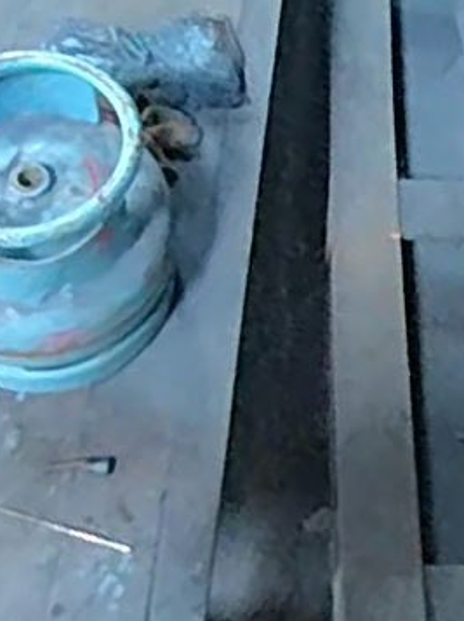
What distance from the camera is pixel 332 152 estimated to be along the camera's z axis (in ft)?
5.500

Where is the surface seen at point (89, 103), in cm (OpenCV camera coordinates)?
(-13.9, -20.1, 102.9)

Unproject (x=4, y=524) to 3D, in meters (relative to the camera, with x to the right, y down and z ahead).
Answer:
(-0.211, 0.195, 1.049)

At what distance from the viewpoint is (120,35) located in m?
1.263

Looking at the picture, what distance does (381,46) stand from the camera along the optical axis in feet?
5.622

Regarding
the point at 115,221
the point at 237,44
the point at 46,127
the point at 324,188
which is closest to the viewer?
the point at 115,221

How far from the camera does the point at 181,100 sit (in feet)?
3.975

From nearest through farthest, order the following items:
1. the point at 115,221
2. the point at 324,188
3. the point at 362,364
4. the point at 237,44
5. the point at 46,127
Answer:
the point at 115,221
the point at 46,127
the point at 237,44
the point at 362,364
the point at 324,188

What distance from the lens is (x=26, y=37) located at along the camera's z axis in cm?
129.2

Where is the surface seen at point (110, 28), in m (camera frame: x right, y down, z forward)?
(-0.150, -0.343, 1.275)

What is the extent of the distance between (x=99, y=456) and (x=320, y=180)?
29.85 inches

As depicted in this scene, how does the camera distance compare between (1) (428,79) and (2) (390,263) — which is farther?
(1) (428,79)

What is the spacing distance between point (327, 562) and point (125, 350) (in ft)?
1.742

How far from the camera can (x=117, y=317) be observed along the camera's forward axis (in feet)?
3.442

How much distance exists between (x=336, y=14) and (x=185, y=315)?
85.8 cm

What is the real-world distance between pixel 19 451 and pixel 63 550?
0.106m

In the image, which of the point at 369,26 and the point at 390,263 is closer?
the point at 390,263

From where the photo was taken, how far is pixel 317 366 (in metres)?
1.538

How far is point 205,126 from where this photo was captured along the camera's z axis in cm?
120.4

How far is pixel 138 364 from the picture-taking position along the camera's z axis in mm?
1104

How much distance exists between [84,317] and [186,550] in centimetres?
23.8

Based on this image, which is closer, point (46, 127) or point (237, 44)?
point (46, 127)

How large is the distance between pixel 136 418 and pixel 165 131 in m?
0.323
